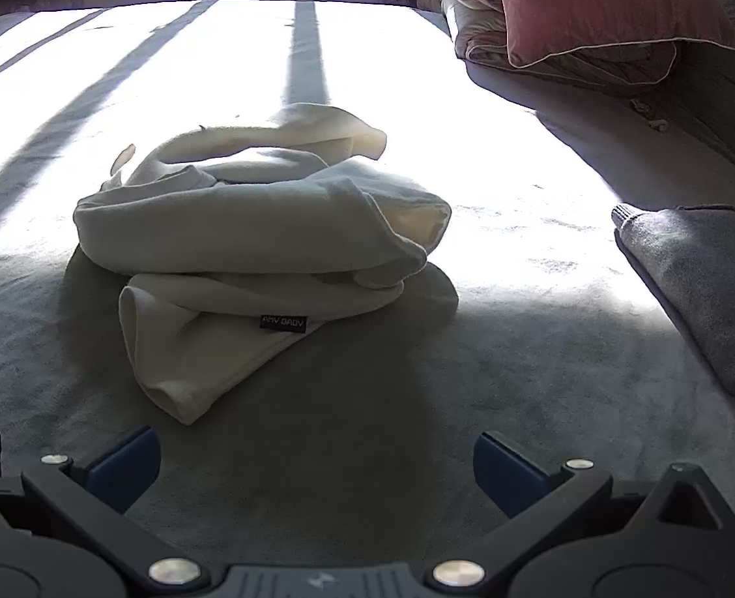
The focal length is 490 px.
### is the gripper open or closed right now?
it's open

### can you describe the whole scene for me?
a crumpled cream garment with a small dark label lies on a pale, soft-looking surface, with bright light and long shadows falling across it. a piece of grey fabric sits at the right edge, and there's a pink cushion on some folded bedding in the top right corner. the dark gripper with blue-tipped jaws shows along the bottom.

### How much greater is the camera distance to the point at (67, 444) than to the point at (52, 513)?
130 mm

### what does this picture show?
a robot gripper's view of a bunched-up cream garment on a sunlit, fabric-covered surface, with some grey fabric and a pink cushion off to the right.

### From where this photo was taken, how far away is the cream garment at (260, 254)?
240 mm

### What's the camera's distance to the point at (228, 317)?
257 mm

